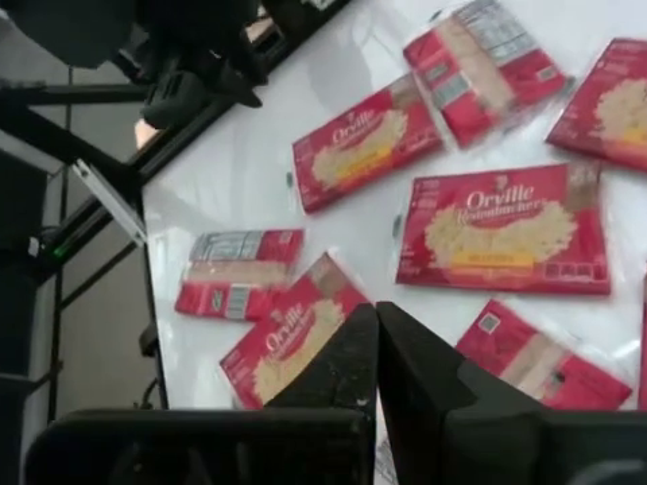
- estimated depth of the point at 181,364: 49.5 cm
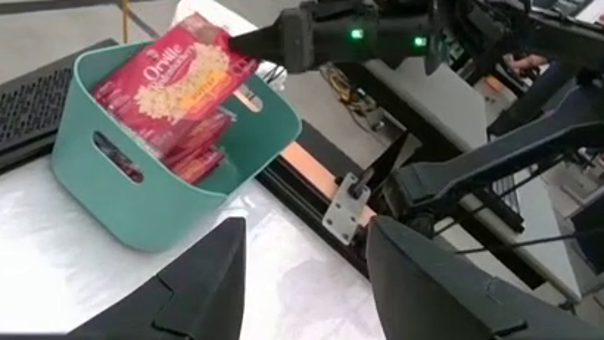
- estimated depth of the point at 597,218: 413.5 cm
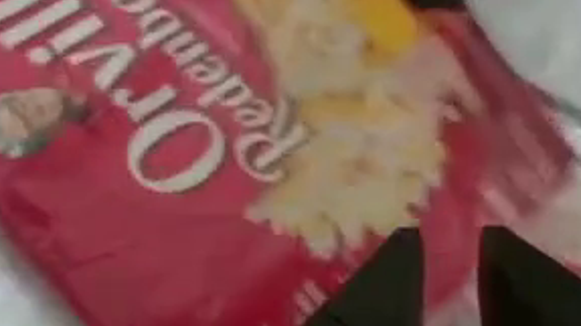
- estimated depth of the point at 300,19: 13.1 cm
